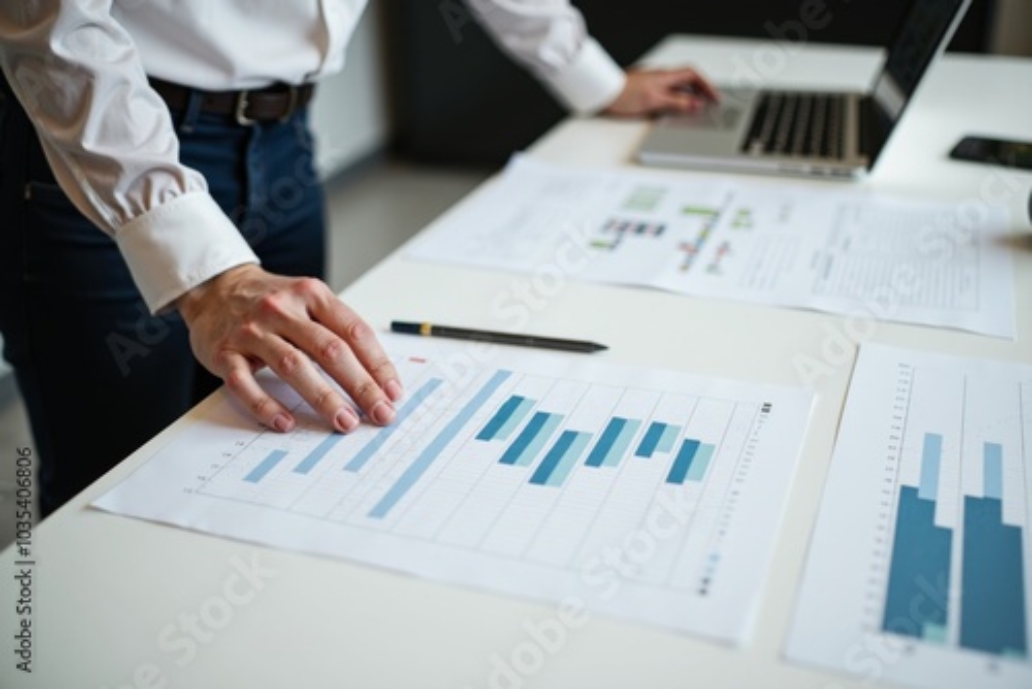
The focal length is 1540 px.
Operator: Does a 100 mm opening suffice to grasp the shirt cuff at [180, 248] across its width? Answer yes or no.
Robot: Yes
Operator: How long is the belt buckle at [246, 102], measured along its longest visible side?
Robot: 46 mm
Operator: How far do you reckon the laptop keyboard at [797, 124] is from the shirt cuff at [180, 248]?
Robot: 583 mm
